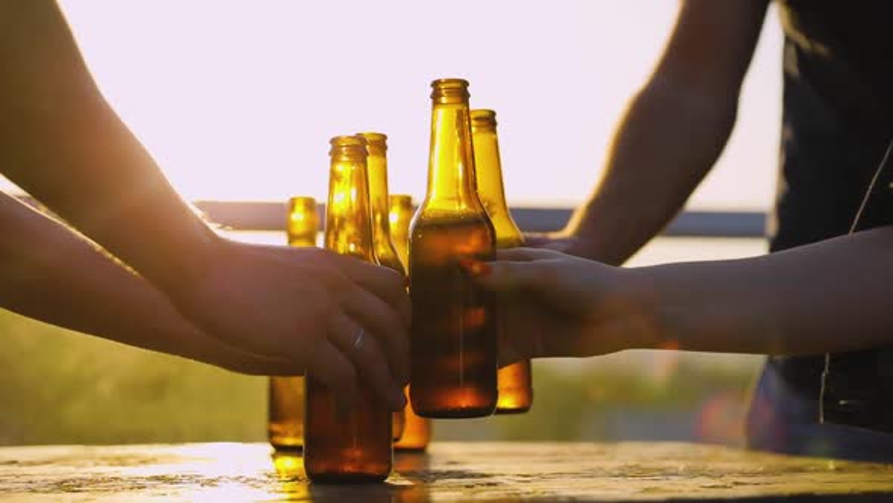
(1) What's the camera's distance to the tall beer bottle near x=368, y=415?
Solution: Roughly 110.1 centimetres.
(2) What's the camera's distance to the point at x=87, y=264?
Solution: Roughly 122.7 centimetres.
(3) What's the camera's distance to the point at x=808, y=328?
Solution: Roughly 111.1 centimetres.
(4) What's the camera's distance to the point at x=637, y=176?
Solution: Roughly 150.3 centimetres.
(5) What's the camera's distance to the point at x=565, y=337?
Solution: Roughly 115.4 centimetres.
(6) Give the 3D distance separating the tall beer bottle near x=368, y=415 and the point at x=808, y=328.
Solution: It's about 30.2 centimetres.
